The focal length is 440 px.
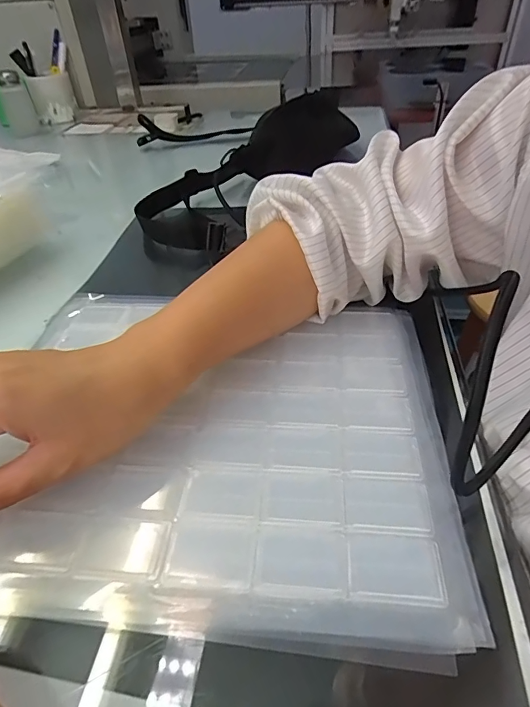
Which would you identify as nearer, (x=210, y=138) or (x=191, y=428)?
(x=191, y=428)

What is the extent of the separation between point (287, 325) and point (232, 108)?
3.035 feet

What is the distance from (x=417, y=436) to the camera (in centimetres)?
25.1

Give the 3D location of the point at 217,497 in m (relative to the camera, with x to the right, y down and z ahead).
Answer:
(-0.024, 0.074, 0.225)

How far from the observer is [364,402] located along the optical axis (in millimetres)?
274

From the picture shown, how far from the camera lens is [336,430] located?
0.256 metres

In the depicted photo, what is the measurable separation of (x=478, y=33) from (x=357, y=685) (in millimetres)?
1977

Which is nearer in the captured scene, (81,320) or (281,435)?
(281,435)

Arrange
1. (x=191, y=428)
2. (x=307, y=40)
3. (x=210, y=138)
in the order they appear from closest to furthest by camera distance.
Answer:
(x=191, y=428) < (x=210, y=138) < (x=307, y=40)

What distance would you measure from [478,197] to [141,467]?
0.837 feet

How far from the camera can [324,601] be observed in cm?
18.8

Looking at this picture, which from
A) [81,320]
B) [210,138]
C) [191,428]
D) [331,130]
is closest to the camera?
[191,428]

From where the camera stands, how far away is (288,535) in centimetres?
21.0

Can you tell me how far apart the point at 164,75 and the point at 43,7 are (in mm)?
660

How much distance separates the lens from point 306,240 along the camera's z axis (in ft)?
0.941

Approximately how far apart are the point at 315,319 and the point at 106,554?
0.205 metres

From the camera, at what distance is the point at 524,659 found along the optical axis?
18.1cm

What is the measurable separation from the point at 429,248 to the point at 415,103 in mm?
1202

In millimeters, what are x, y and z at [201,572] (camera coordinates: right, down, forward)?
(-29, 99, 198)

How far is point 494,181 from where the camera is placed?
0.260 metres

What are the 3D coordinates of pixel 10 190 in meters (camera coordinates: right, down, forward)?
(-0.250, -0.160, 0.430)

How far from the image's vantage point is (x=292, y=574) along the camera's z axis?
0.198 metres

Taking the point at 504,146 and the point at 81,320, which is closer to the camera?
the point at 504,146
